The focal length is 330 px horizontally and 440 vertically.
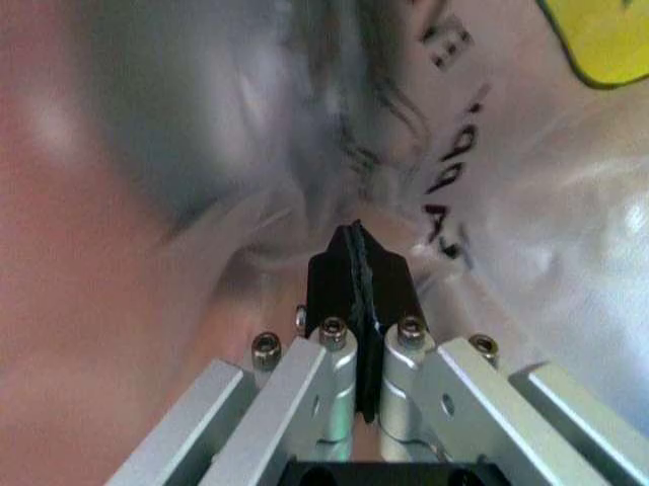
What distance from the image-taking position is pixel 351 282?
10.7 cm
